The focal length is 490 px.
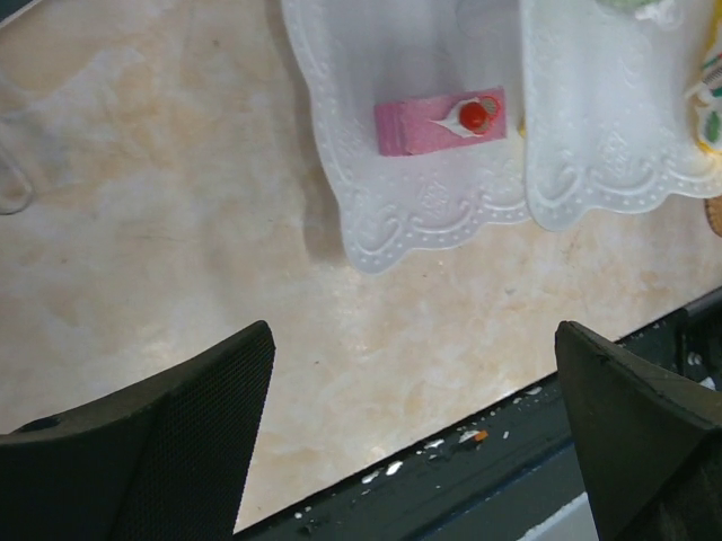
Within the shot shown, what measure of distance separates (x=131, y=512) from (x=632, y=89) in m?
0.191

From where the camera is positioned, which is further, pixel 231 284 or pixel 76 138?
pixel 231 284

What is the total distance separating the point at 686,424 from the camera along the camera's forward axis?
0.242ft

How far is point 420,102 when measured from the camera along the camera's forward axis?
0.238 meters

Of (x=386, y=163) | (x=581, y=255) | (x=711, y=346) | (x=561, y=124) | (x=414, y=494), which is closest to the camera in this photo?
(x=561, y=124)

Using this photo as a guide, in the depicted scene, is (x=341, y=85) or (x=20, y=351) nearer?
(x=20, y=351)

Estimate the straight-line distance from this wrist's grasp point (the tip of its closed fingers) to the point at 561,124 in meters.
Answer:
0.084

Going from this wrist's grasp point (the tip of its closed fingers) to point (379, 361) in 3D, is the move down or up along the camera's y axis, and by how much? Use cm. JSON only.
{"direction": "down", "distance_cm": 3.5}

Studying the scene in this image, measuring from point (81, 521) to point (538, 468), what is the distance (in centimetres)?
36.8

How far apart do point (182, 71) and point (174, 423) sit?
18.2cm

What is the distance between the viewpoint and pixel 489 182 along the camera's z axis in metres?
0.299

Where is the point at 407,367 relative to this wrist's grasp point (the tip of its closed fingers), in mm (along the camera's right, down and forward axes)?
(13, 42, 155)

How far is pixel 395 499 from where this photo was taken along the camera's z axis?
0.313 m

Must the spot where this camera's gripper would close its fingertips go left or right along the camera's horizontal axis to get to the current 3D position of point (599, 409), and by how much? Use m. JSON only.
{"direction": "right", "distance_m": 0.040}

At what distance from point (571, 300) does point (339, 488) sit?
217 millimetres

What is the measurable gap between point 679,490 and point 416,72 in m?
0.246

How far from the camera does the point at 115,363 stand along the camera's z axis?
23.1cm

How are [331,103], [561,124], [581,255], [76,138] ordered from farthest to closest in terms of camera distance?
[581,255], [331,103], [76,138], [561,124]

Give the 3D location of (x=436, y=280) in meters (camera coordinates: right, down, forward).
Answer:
(0.047, 0.006, 0.303)

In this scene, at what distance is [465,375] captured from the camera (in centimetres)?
32.6

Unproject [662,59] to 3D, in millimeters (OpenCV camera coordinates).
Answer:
(113, -79, 170)

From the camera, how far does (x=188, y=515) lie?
0.097m

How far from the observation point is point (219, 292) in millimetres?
246

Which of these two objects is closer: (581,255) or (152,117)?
(152,117)

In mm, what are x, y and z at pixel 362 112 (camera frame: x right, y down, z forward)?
(1, -84, 258)

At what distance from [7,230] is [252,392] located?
0.142 m

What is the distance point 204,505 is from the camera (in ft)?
0.339
